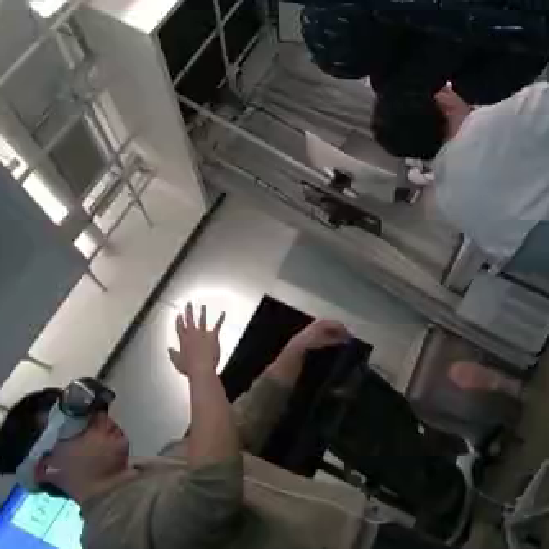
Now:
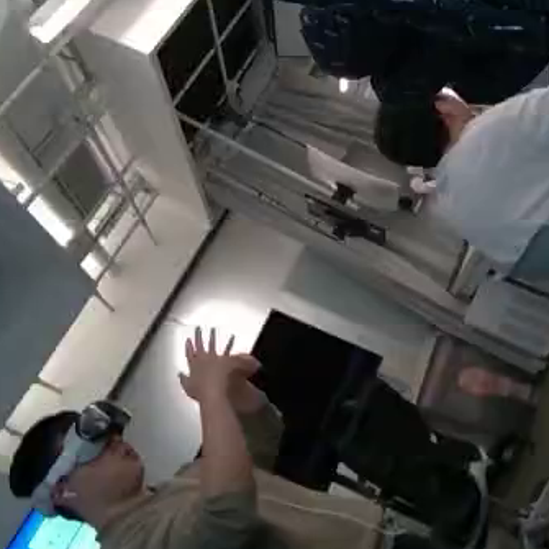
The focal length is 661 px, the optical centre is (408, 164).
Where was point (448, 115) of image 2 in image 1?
[447, 106]
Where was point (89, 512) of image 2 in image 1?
[72, 487]
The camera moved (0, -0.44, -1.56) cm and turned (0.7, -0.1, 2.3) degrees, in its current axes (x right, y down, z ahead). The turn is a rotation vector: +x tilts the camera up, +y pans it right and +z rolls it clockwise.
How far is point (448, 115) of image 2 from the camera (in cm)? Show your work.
Match in image 1: (447, 106)
Lens distortion: small
Without the rotation = (447, 106) rotated by (-0.7, 0.1, -2.3) degrees = (446, 113)
Shift in x = 446 - 448 = -2 px, too small to triangulate
Estimated depth ~ 136.2 cm
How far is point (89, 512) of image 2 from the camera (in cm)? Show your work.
Match in image 1: (72, 487)
Lens distortion: small
Without the rotation = (72, 487) rotated by (-0.7, 0.1, -2.3) degrees = (85, 510)
Shift in x = 85 - 89 = -4 px, too small to triangulate
Estimated depth ~ 116.5 cm
